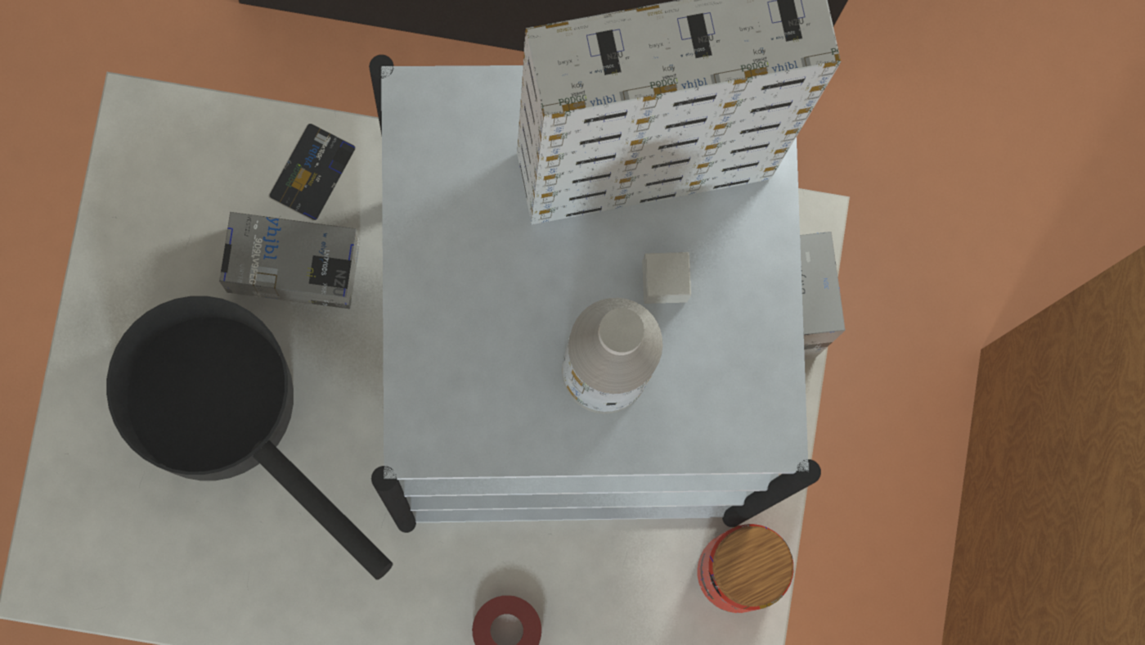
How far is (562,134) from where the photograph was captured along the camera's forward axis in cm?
138.9

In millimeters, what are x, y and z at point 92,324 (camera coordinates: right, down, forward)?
(-473, 2, 2140)

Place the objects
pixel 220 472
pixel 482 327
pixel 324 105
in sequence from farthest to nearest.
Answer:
pixel 324 105 → pixel 220 472 → pixel 482 327

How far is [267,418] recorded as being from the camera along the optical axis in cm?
212.9

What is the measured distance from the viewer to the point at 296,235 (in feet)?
6.88

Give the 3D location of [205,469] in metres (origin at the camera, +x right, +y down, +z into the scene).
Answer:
(-0.358, 0.143, 2.118)

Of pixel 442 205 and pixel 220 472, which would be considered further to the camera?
pixel 220 472

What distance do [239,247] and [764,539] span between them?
22.61 inches

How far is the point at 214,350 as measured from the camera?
7.011ft

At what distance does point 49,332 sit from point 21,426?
0.430 ft

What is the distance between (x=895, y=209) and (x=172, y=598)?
1.29 meters

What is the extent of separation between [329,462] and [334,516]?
129 millimetres

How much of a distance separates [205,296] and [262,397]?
0.13 metres

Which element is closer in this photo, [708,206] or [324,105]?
[708,206]

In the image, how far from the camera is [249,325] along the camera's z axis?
212.9 cm

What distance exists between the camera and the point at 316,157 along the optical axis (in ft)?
7.14

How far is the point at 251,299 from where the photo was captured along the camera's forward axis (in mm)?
2151

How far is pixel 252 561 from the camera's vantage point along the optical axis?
6.923 ft

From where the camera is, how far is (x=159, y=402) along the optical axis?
2.13 metres

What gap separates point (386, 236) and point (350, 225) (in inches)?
20.50

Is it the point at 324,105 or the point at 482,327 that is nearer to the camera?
the point at 482,327

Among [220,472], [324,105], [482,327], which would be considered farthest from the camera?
[324,105]

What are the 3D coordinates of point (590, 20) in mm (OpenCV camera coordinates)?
(11, -187, 1345)
